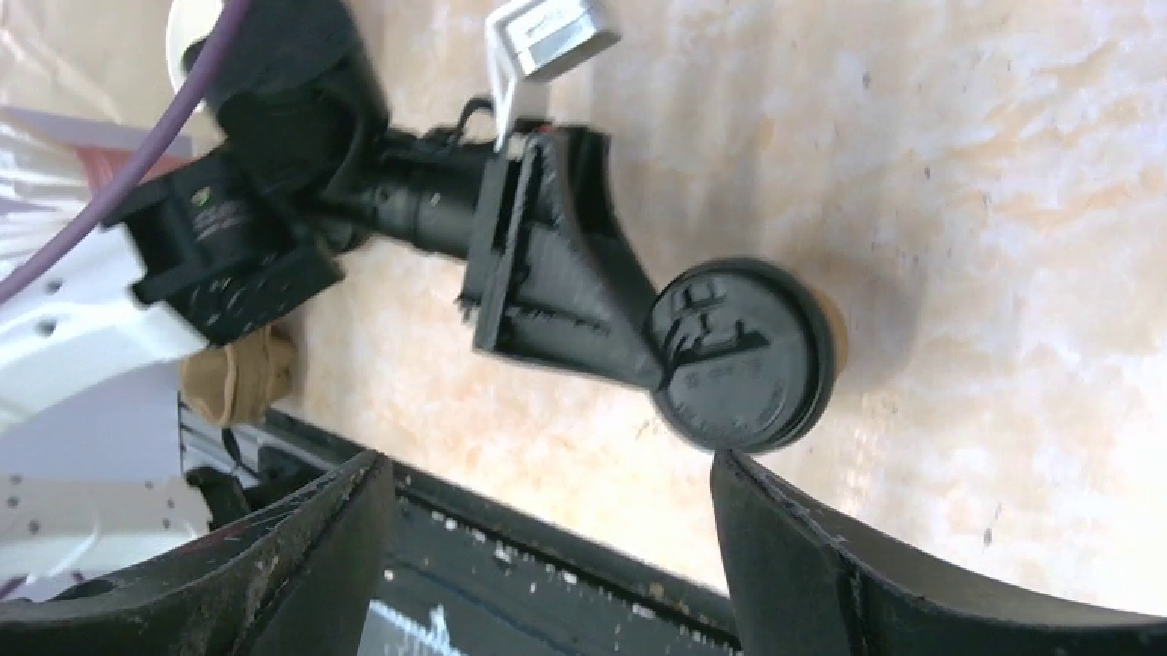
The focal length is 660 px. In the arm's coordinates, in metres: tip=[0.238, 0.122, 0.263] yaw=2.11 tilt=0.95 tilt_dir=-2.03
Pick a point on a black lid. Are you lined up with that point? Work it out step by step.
Black lid: pixel (739, 325)
Going straight down, the gripper lands at: (777, 385)
Error right in the image ≈ -0.017 m
Error up in the image ≈ 0.024 m
Image right, in the arm's axes = (cos(yaw), sin(yaw)) = (cos(2.11), sin(2.11)) = (-0.513, 0.858)
Image up, in the arm's axes = (-sin(yaw), cos(yaw)) = (-0.858, -0.513)
Move = error right * image right + error up * image up = -0.017 * (-0.513, 0.858) + 0.024 * (-0.858, -0.513) = (-0.012, -0.027) m
Target = tip + move = (0.238, 0.122) + (-0.012, -0.027) = (0.226, 0.095) m
Distance to move = sqrt((-0.012)^2 + (-0.027)^2) = 0.030 m
Lined up (within 0.02 m)? 0.030 >= 0.02, so no
